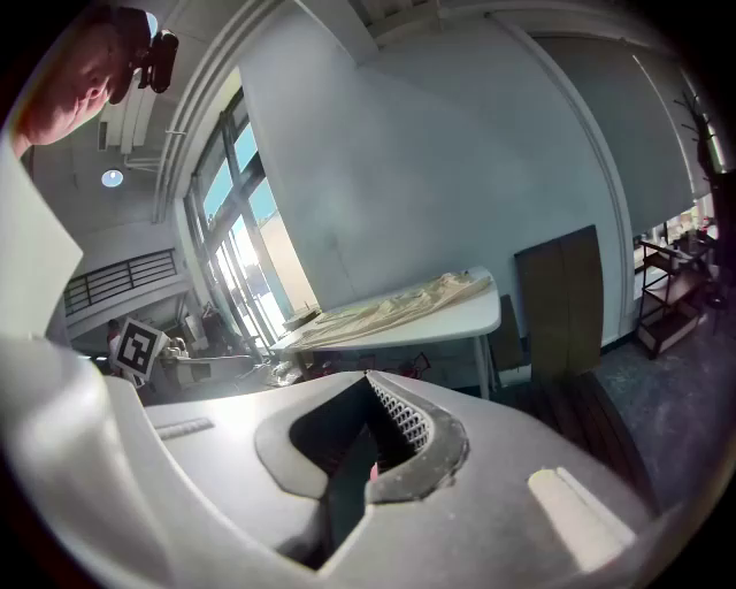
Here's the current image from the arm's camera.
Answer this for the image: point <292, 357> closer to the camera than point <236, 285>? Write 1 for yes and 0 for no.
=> 1
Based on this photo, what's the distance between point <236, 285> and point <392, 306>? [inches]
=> 120.0 inches
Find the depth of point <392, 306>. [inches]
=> 27.5 inches
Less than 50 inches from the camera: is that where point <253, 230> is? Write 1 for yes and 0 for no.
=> 0
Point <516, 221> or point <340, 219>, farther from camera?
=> point <340, 219>
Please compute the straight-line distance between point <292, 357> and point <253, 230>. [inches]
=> 71.3 inches
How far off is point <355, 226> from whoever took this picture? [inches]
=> 45.5 inches
